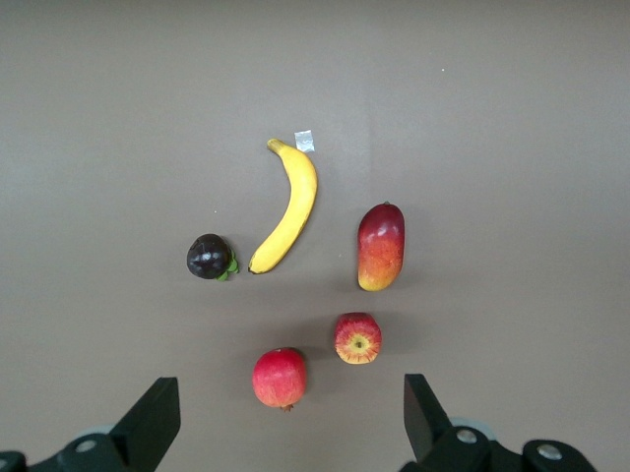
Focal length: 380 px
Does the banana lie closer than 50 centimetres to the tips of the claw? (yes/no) yes
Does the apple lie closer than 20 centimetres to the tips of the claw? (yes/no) no
